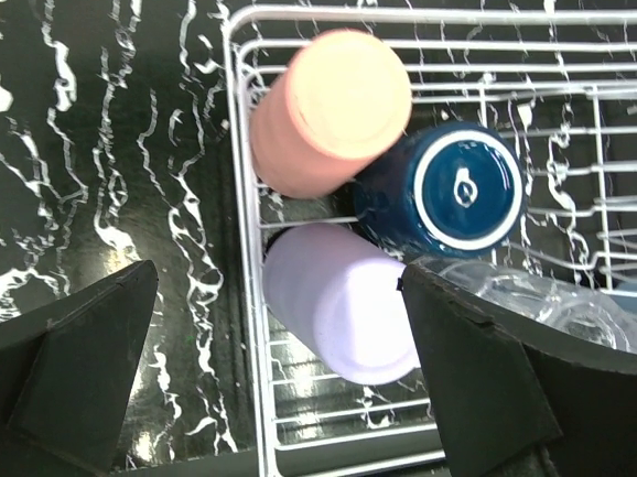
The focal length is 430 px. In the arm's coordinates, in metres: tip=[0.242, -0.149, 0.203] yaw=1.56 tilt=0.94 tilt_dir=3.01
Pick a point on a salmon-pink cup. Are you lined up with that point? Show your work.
Salmon-pink cup: pixel (336, 108)
Where the gripper would land if lowered vertically: (242, 256)
Gap right in the picture ≈ 0.031 m
Gap up in the picture ≈ 0.071 m
Picture right, in the arm's axes = (cos(yaw), sin(yaw)) = (cos(1.56), sin(1.56)) = (0.011, 1.000)
Picture up, in the arm's axes = (-sin(yaw), cos(yaw)) = (-1.000, 0.011)
Move = gap right * picture right + gap up * picture up = 0.031 * (0.011, 1.000) + 0.071 * (-1.000, 0.011) = (-0.071, 0.032) m
Goal = tip + move = (0.242, -0.149) + (-0.071, 0.032) = (0.171, -0.117) m
Length of the move = sqrt((-0.071)^2 + 0.032^2) = 0.078 m
Lined up (within 0.02 m)? 0.078 >= 0.02, so no
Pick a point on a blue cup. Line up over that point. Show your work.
Blue cup: pixel (444, 193)
Where the gripper would land if lowered vertically: (242, 256)
Gap right in the picture ≈ 0.111 m
Gap up in the picture ≈ 0.040 m
Picture right, in the arm's axes = (cos(yaw), sin(yaw)) = (cos(1.56), sin(1.56)) = (0.011, 1.000)
Picture up, in the arm's axes = (-sin(yaw), cos(yaw)) = (-1.000, 0.011)
Move = gap right * picture right + gap up * picture up = 0.111 * (0.011, 1.000) + 0.040 * (-1.000, 0.011) = (-0.039, 0.111) m
Goal = tip + move = (0.242, -0.149) + (-0.039, 0.111) = (0.203, -0.038) m
Length of the move = sqrt((-0.039)^2 + 0.111^2) = 0.118 m
Lined up to begin with (within 0.02 m)? 0.118 >= 0.02, so no
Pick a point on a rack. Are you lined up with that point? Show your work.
Rack: pixel (550, 79)
Where the gripper would land if lowered vertically: (242, 256)
Gap right in the picture ≈ 0.278 m
Gap up in the picture ≈ 0.163 m
Picture right, in the arm's axes = (cos(yaw), sin(yaw)) = (cos(1.56), sin(1.56)) = (0.011, 1.000)
Picture up, in the arm's axes = (-sin(yaw), cos(yaw)) = (-1.000, 0.011)
Move = gap right * picture right + gap up * picture up = 0.278 * (0.011, 1.000) + 0.163 * (-1.000, 0.011) = (-0.160, 0.280) m
Goal = tip + move = (0.242, -0.149) + (-0.160, 0.280) = (0.082, 0.131) m
Length of the move = sqrt((-0.160)^2 + 0.280^2) = 0.322 m
Lined up (within 0.02 m)? 0.322 >= 0.02, so no
